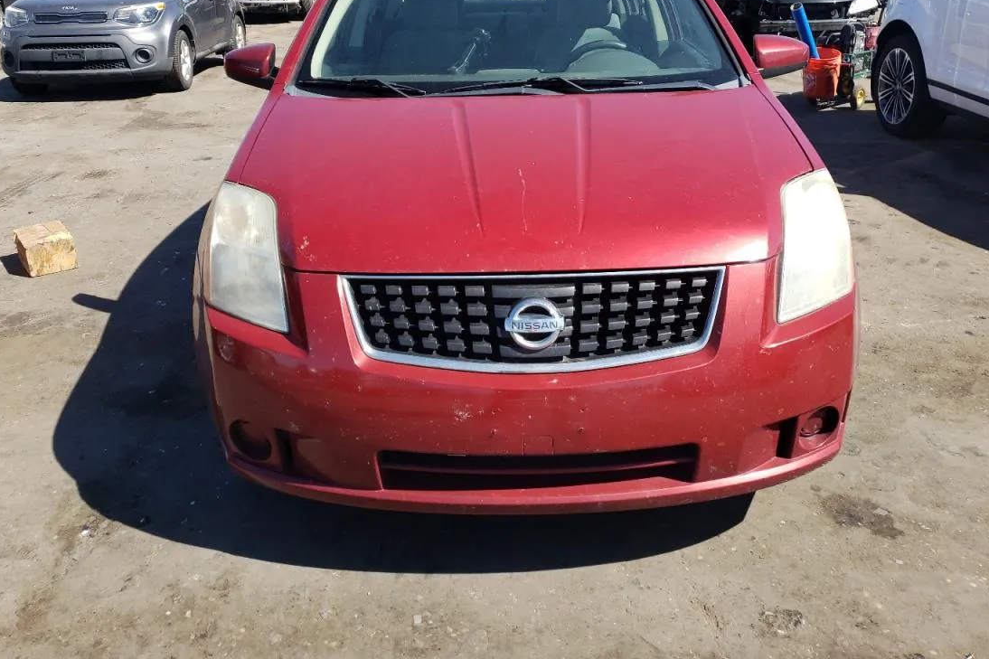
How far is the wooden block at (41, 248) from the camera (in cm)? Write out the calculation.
Edge pixels: (17, 255), (74, 242)
True span: about 31.0 cm
Span in the image = sqrt((74 - 17)^2 + (255 - 242)^2) = 58 px
Focal length: about 970 px
Depth = focal length * true span / span in the image = 970 * 31.0 / 58 = 518.4 cm
